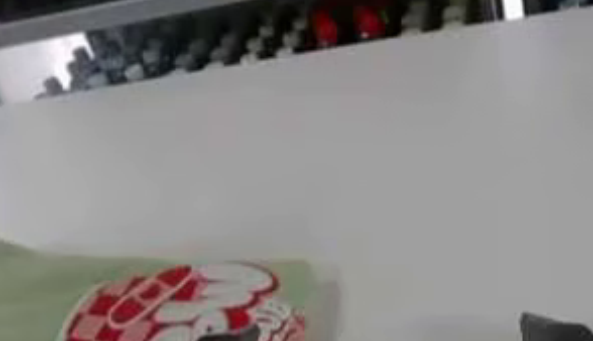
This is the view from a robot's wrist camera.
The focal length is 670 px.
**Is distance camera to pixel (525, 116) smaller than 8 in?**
No.

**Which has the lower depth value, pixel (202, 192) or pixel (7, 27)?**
pixel (202, 192)

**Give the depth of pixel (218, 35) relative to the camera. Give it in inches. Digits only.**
54.5

